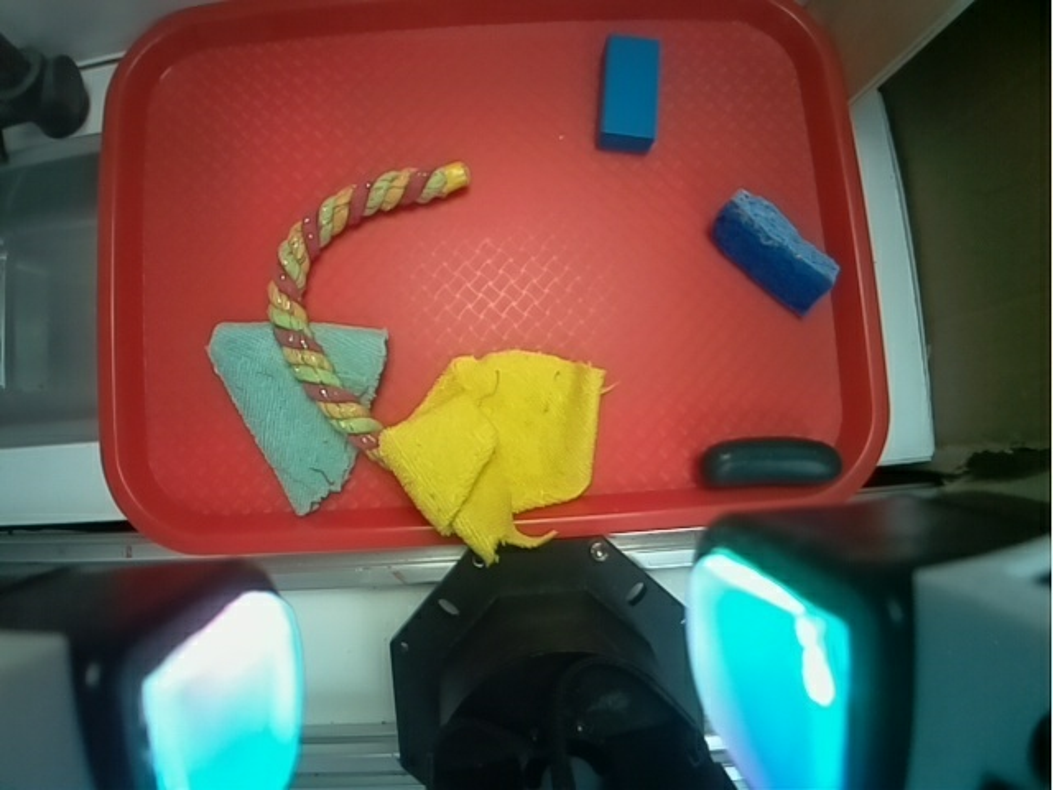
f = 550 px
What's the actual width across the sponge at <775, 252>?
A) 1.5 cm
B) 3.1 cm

B) 3.1 cm

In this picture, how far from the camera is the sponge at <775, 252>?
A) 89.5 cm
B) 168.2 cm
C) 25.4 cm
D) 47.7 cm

C) 25.4 cm

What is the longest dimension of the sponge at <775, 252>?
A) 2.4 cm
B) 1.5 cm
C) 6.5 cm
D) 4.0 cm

C) 6.5 cm

